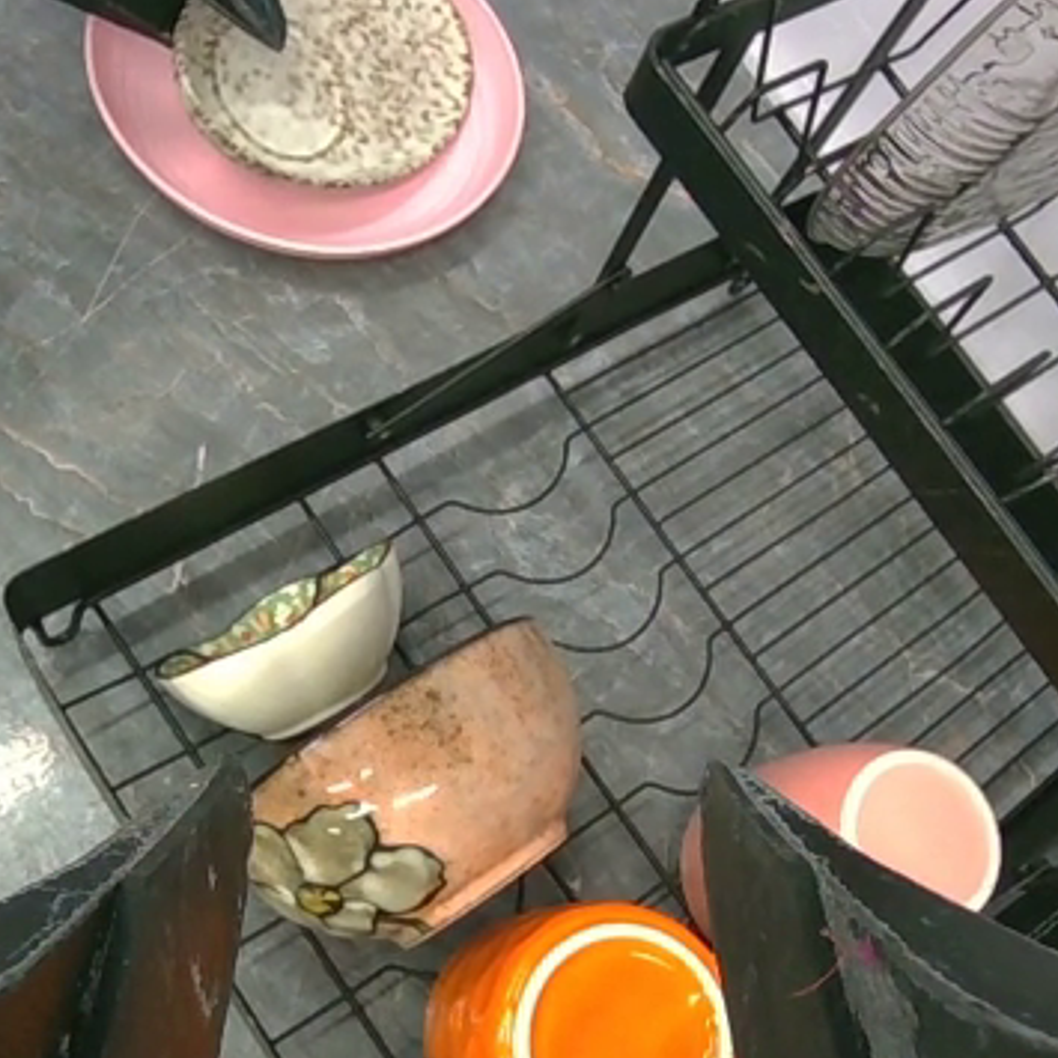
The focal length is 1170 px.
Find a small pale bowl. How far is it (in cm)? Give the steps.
Location: (305, 654)
Endpoints: (204, 714), (401, 595)
Span in pixels = sqrt((401 - 204)**2 + (714 - 595)**2) = 230 px
Physical span ~ 7.9 cm
Distance = focal length * physical span / span in pixels = 1170 * 7.9 / 230 = 40.2 cm
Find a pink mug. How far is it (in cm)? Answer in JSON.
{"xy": [895, 803], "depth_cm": 37.5}
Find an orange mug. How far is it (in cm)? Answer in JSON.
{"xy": [576, 1041], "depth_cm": 34.7}
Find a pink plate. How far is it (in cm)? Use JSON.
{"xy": [287, 216], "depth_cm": 52.5}
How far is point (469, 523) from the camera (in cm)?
50.5
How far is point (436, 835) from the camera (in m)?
0.337
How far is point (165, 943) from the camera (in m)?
0.110
